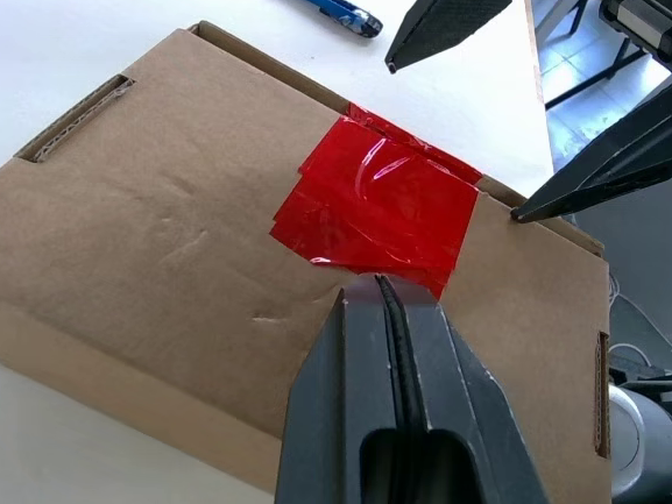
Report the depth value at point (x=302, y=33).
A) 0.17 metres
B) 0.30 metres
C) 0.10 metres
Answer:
B
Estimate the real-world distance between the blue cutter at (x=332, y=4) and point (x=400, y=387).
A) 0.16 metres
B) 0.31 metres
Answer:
B
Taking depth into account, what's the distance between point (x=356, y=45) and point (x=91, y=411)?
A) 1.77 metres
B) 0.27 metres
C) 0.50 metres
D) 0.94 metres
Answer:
B
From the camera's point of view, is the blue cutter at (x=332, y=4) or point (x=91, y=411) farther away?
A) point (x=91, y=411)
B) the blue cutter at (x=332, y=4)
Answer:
B
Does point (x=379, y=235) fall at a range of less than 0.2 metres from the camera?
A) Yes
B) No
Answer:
A
